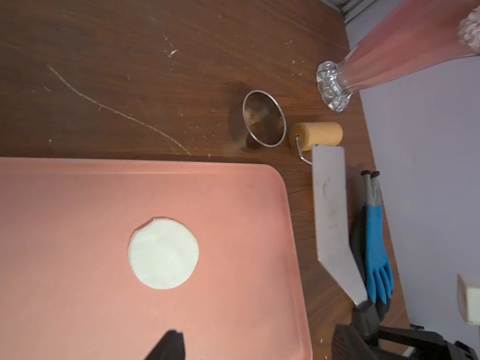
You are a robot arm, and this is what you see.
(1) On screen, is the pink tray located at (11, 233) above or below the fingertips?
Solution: The pink tray located at (11, 233) appears above the fingertips in the camera image.
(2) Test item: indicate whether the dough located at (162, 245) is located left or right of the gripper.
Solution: That's left.
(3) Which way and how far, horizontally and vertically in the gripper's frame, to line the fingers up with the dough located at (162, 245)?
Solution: Move 8.2 cm to the left and 7.1 cm down.
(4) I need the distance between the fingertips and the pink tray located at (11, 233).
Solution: My estimate: 19.7 cm.
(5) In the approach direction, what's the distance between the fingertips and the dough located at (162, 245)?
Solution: Estimated 13.5 cm.
